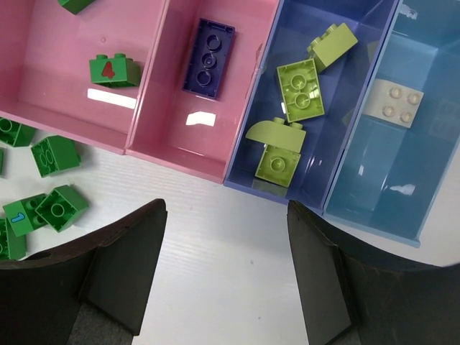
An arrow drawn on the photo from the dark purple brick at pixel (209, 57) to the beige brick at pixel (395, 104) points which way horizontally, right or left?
right
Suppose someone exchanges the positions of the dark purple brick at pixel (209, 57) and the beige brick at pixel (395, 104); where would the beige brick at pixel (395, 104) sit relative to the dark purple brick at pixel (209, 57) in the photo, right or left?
left
